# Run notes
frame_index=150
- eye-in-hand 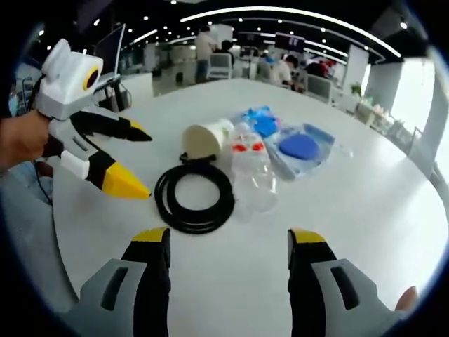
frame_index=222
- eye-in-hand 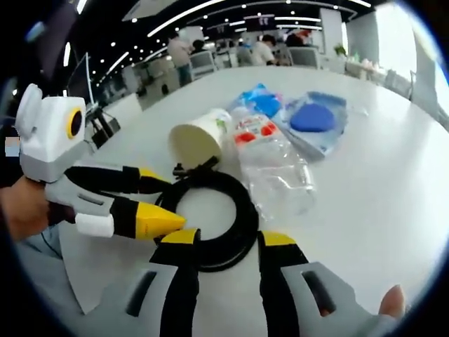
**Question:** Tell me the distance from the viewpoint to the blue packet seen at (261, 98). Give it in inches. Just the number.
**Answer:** 10.8

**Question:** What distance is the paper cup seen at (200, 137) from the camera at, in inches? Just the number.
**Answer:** 6.0

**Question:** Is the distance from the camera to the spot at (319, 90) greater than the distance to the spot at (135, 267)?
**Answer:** Yes.

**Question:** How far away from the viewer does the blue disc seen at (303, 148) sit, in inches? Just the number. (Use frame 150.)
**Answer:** 11.3

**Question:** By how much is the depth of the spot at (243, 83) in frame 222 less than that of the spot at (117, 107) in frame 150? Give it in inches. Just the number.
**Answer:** 4.5

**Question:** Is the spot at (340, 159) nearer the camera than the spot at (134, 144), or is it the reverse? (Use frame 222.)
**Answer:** spot at (340, 159)

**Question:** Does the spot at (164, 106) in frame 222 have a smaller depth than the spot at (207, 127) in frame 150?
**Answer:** No.

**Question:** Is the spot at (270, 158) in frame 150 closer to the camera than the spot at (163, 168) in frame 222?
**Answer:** No.

